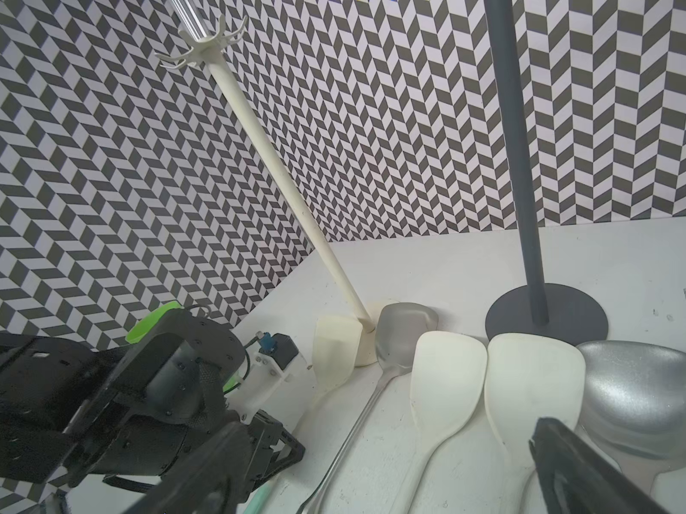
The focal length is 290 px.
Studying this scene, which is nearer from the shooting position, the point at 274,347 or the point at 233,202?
the point at 274,347

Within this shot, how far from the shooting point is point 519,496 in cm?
22.7

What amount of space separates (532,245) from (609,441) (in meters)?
0.17

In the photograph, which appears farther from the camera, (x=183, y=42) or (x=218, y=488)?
(x=183, y=42)

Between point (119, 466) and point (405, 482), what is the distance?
246 millimetres

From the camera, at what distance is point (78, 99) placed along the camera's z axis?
0.58 meters

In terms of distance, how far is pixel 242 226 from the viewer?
82.0 centimetres

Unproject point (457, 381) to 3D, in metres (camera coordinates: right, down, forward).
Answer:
(0.130, 0.132, 0.314)

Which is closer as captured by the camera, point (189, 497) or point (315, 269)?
point (189, 497)

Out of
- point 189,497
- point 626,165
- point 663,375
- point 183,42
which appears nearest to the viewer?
point 189,497

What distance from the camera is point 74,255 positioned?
580mm

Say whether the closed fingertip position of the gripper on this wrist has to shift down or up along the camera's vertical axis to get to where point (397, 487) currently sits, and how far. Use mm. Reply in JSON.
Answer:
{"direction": "down", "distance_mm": 161}

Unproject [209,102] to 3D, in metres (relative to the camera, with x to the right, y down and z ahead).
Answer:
(-0.323, -0.352, 0.742)

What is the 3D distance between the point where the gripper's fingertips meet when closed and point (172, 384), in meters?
0.21

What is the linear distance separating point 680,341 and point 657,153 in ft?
0.81

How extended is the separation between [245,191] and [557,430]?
0.84m

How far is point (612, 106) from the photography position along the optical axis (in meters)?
0.36

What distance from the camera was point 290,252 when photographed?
3.083 feet

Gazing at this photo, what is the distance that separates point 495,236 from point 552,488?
51.4 cm

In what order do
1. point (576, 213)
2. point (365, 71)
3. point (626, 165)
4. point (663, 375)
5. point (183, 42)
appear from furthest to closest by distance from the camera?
point (183, 42) → point (365, 71) → point (576, 213) → point (626, 165) → point (663, 375)

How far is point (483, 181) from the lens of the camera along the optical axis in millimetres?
507

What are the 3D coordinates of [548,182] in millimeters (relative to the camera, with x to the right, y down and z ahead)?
(338, -115, 451)

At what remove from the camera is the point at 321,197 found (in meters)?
0.77

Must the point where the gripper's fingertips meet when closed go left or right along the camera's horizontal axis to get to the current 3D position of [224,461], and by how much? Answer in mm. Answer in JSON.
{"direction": "left", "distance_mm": 45}

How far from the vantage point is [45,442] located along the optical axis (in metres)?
0.22

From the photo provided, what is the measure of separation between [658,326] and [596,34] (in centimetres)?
32.9

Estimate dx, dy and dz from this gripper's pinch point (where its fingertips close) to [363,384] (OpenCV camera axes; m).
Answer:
(0.018, 0.113, 0.303)
